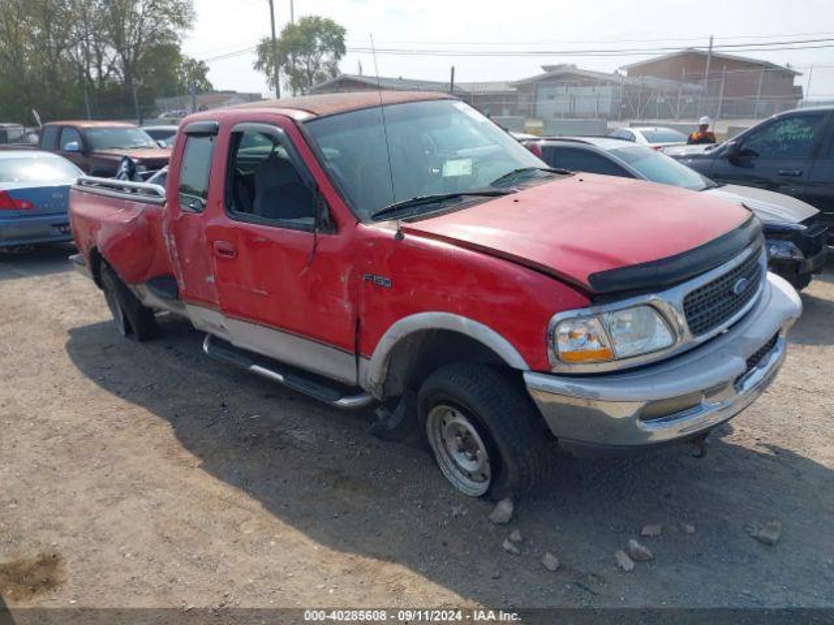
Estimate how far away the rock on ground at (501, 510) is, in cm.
339.5
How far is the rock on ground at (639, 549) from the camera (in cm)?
312.7
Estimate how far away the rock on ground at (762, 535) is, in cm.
322.9
